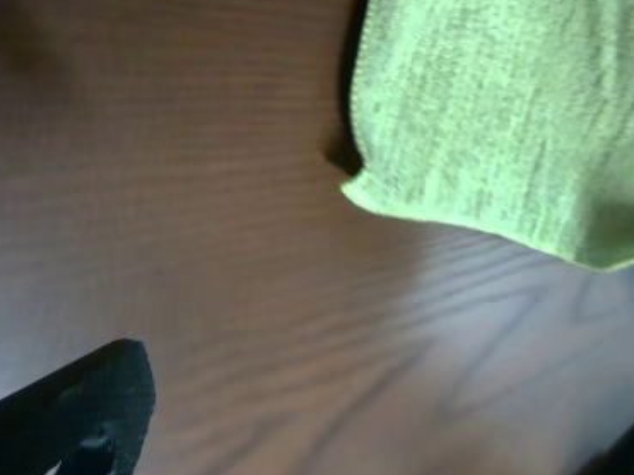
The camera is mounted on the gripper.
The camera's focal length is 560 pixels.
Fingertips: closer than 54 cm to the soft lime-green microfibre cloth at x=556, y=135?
yes
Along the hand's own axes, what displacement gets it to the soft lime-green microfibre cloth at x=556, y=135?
8.3 cm to the right, then 4.1 cm down, then 20.7 cm forward
